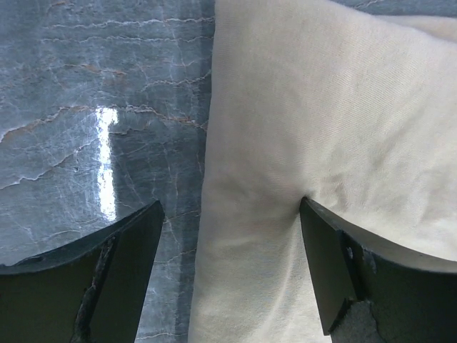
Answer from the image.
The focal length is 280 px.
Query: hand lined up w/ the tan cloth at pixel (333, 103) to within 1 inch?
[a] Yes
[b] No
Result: [b]
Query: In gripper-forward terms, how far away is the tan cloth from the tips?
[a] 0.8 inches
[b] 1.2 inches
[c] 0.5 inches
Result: [b]
